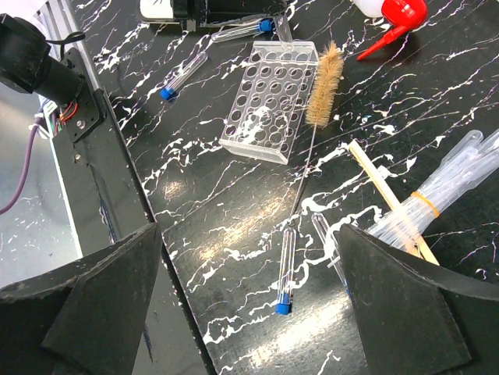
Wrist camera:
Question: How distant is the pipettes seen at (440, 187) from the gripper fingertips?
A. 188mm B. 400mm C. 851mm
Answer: A

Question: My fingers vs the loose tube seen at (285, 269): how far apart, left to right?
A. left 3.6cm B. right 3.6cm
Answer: B

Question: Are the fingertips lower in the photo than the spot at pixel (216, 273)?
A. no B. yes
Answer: A

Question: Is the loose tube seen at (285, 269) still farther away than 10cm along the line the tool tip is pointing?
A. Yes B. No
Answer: B

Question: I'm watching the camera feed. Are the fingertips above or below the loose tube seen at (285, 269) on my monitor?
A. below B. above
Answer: B

